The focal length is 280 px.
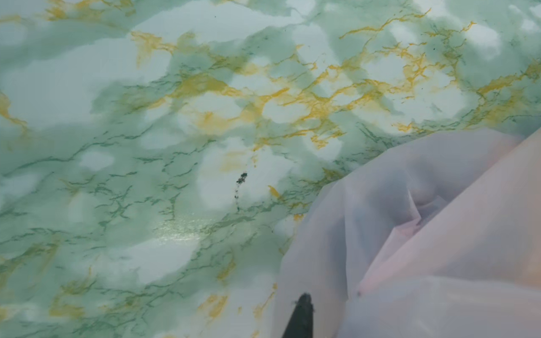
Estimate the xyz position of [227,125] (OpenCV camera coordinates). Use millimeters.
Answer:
(-26, -27, 194)

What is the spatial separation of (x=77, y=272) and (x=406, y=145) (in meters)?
0.214

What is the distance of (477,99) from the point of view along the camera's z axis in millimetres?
192

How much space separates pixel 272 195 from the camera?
0.190 metres

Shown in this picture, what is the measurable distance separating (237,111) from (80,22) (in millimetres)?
110

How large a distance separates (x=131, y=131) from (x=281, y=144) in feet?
0.302

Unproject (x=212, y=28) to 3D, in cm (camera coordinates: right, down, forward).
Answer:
(-3.8, -9.0, 20.0)

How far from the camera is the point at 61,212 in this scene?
193mm

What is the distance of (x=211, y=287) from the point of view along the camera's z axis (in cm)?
18.7

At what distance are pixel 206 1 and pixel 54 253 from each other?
0.169m

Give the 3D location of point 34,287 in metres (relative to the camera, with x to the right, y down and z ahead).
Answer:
(-0.124, 0.059, 0.190)

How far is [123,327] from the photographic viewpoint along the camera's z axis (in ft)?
0.613

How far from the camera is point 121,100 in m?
0.197

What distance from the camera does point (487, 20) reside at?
19.7 centimetres

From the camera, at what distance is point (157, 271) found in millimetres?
189

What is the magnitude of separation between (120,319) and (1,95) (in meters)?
0.140

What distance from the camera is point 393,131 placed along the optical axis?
19.2 centimetres
